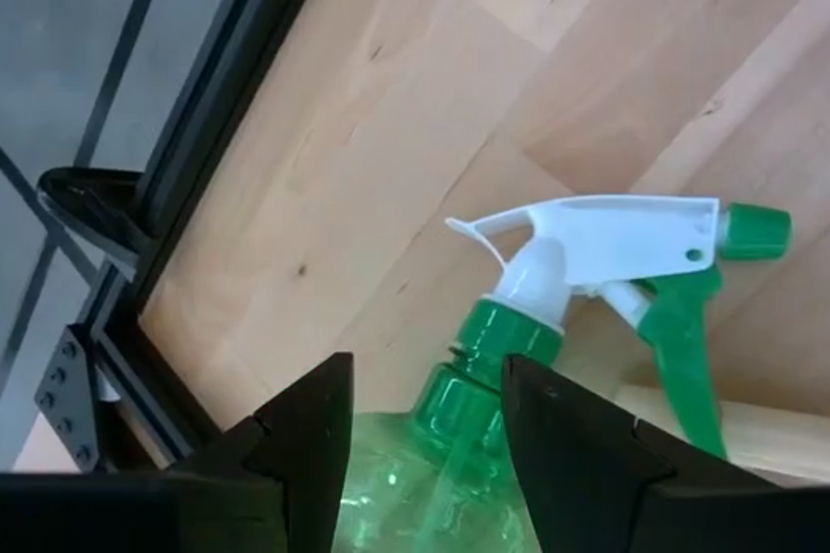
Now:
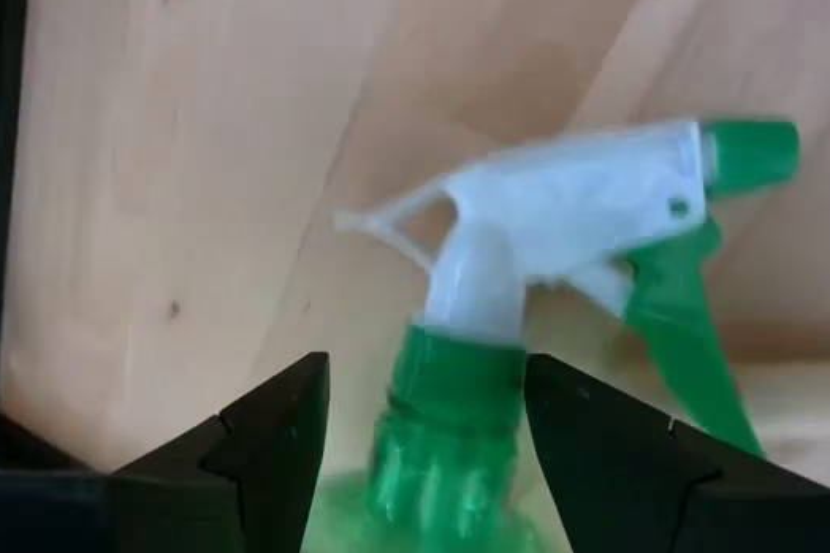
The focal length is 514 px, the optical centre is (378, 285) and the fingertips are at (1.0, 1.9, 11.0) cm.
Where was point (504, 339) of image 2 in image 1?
[548, 323]
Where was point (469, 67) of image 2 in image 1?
[566, 135]
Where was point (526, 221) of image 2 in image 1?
[582, 244]
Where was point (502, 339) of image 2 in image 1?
[547, 323]
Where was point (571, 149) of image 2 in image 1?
[625, 201]
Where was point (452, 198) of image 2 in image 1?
[531, 219]
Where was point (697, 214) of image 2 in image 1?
[706, 264]
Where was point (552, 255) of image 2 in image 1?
[595, 271]
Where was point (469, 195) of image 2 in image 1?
[544, 219]
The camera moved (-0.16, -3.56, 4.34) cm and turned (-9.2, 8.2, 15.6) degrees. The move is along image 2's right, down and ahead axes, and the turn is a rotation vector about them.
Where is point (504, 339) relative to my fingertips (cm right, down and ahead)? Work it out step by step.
Match in image 1: (548, 323)
Lens distortion: small
Corrected for the turn = (548, 323) rotated by (9.2, -8.2, -15.6) degrees = (464, 205)
Parallax in y = 205 - 339 = -134 px
Pixels from centre = 205 - 285 = -80 px
Depth = (focal length * move down - pixels from centre * move ahead) / parallax = (514 * (-3.56) - (-80) * 4.34) / (-134) = (-1829.84 - (-347.2)) / (-134) = -1482.64 / (-134) = 11.1 cm
Right of the camera = (x - centre x) * depth / focal length = (504 - 378) * 11.1 / 514 = 2.7 cm
Down from the camera = (y - centre y) * depth / focal length = (339 - 285) * 11.1 / 514 = 1.2 cm
Offset = (right, down, depth) - fingertips = (2.7, 1.2, 11.1) - (1.0, 1.9, 11.0) = (1.7, -0.7, 0.1) cm
Would closing now pinch that exact spot? yes
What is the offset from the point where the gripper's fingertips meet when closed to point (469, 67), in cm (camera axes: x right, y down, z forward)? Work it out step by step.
Match in image 1: (566, 135)
Lens distortion: small
Corrected for the turn = (566, 135) rotated by (9.2, -8.2, -15.6) degrees = (438, 11)
Parallax in y = 11 - 67 = -56 px
Pixels from centre = 11 - 285 = -274 px
Depth = (focal length * move down - pixels from centre * move ahead) / parallax = (514 * (-3.56) - (-274) * 4.34) / (-56) = (-1829.84 - (-1189.16)) / (-56) = -640.68 / (-56) = 11.4 cm
Right of the camera = (x - centre x) * depth / focal length = (469 - 378) * 11.4 / 514 = 2.0 cm
Down from the camera = (y - centre y) * depth / focal length = (67 - 285) * 11.4 / 514 = -4.8 cm
Offset = (right, down, depth) - fingertips = (2.0, -4.8, 11.4) - (1.0, 1.9, 11.0) = (1.0, -6.7, 0.4) cm
Would closing now pinch that exact spot? no
